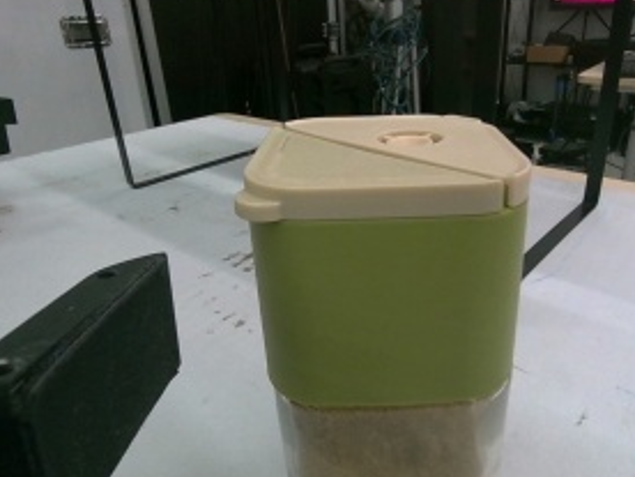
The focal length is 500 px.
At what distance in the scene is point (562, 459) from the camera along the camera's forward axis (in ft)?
0.57

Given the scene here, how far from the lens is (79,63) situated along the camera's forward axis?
1866 millimetres

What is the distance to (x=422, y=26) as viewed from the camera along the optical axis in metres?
2.35

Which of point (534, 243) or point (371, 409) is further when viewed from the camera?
point (534, 243)

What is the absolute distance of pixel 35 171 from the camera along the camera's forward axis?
567mm

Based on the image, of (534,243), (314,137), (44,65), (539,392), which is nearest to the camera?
(314,137)

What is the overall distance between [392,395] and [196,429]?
0.13 metres

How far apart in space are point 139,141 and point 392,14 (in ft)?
6.82

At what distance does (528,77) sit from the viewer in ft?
9.89

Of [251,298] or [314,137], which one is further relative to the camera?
[251,298]

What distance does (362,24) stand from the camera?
104.54 inches

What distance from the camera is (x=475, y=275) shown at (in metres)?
0.10

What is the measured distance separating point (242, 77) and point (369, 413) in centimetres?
227.9

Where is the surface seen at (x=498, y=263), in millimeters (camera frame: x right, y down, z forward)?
(36, 5, 96)

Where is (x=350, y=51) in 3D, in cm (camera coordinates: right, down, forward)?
(18.5, -100.0, 268.0)

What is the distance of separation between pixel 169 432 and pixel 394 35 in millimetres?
2422

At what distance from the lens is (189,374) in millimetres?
241

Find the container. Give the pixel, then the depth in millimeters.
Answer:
(389, 300), 98 millimeters
